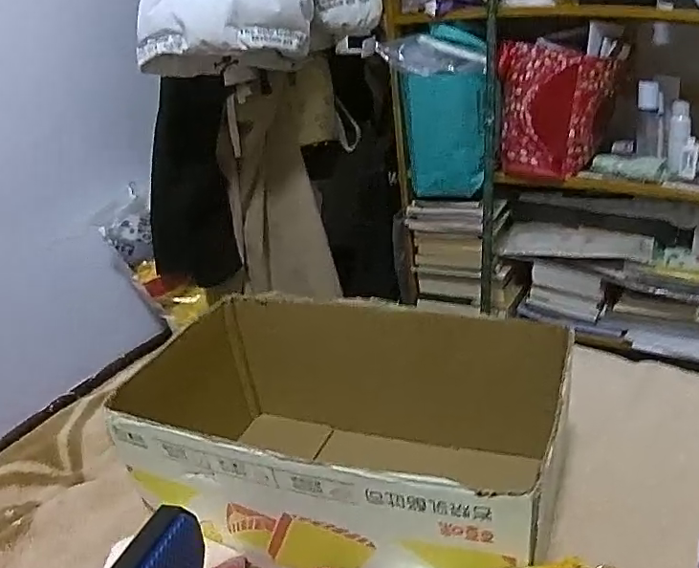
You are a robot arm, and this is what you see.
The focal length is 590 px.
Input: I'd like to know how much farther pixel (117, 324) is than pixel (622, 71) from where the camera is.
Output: 388 millimeters.
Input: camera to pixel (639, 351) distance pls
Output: 1068 millimeters.
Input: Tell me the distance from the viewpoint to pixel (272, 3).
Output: 876 millimeters.
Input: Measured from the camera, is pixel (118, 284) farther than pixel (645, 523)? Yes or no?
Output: Yes.
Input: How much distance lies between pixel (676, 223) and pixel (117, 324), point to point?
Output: 1272 millimeters.
